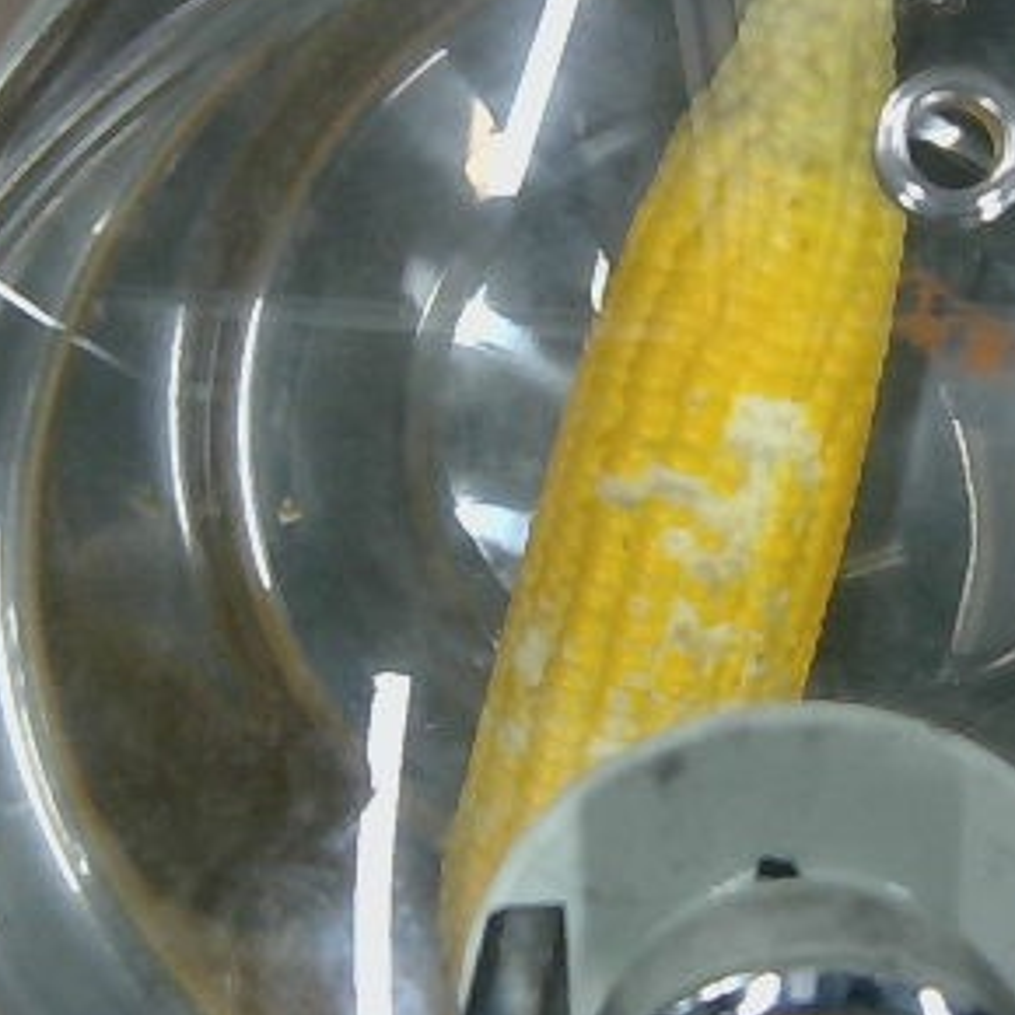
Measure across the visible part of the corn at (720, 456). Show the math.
Actual size ≈ 4.4 cm
Endpoints: (568, 413), (851, 493)
Apparent size = sqrt((851 - 568)^2 + (493 - 413)^2) = 294 px
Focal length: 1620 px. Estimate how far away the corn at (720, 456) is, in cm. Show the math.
Depth = focal length * actual size / apparent size = 1620 * 4.4 / 294 = 24.2 cm
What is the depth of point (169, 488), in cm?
23.8
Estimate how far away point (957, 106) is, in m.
0.241
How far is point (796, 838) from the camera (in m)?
0.153
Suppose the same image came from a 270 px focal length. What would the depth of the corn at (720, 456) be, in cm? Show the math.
Depth = focal length * actual size / apparent size = 270 * 4.4 / 294 = 4.0 cm
